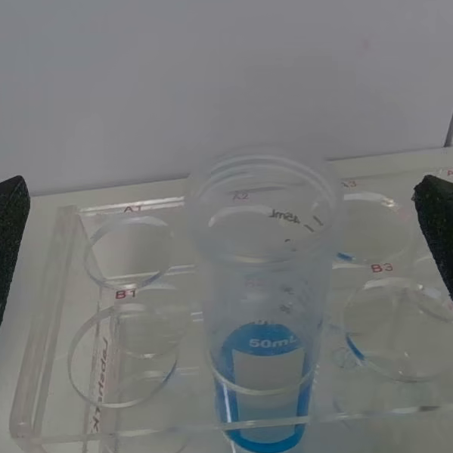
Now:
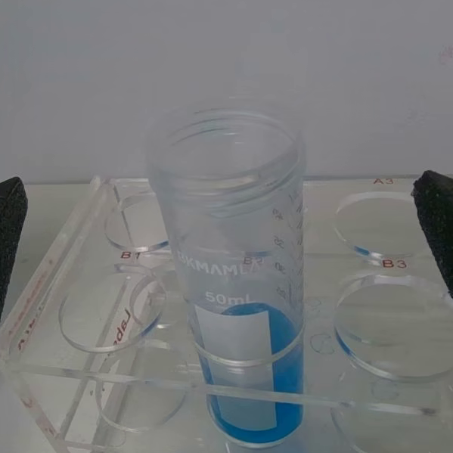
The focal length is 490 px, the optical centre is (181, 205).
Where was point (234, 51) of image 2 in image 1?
[164, 56]
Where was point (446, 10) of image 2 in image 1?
[360, 10]
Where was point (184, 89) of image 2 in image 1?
[113, 97]
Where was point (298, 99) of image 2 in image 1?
[228, 99]
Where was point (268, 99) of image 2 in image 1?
[199, 101]
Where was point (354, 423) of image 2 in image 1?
[348, 411]
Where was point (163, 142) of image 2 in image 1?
[94, 152]
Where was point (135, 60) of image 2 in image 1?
[59, 72]
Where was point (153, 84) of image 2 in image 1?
[79, 94]
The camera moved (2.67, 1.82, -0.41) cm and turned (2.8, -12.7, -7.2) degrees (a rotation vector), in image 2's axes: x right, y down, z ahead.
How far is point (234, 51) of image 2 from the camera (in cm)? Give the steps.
Same point in image 1: (164, 56)
Lens distortion: small
Corrected for the turn = (164, 56) rotated by (-2.8, 12.7, 7.2) degrees = (291, 85)
Shift in x = 291 − 234 = 57 px
Pixels from centre = 291 − 181 = 110 px
Depth = (focal length × move right − pixels from centre × move ahead) / shift = (490 × 2.67 − 110 × (-0.41)) / 57 = (1308.3 − (-45.1)) / 57 = 1353.4 / 57 = 23.7 cm
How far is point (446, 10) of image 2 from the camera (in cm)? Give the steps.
Same point in image 1: (360, 10)
Lens distortion: small
Corrected for the turn = (360, 10) rotated by (-2.8, 12.7, 7.2) degrees = (517, 49)
Shift in x = 517 − 446 = 71 px
Pixels from centre = 517 − 181 = 336 px
Depth = (focal length × move right − pixels from centre × move ahead) / shift = (490 × 2.67 − 336 × (-0.41)) / 71 = (1308.3 − (-137.76)) / 71 = 1446.06 / 71 = 20.4 cm
